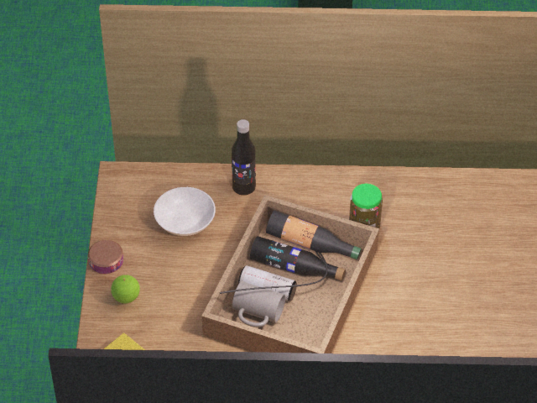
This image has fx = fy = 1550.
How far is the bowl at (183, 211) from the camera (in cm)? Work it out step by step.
Real size ≈ 15.0 cm
Edge pixels: (153, 211), (214, 211)
Size in the image = 214 − 153 = 61 px
Distance from the camera = focal length × real size / size in the image = 1550 × 15.0 / 61 = 381.1 cm
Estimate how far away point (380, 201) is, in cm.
377.9
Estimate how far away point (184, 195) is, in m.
3.900
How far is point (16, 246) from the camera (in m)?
4.965
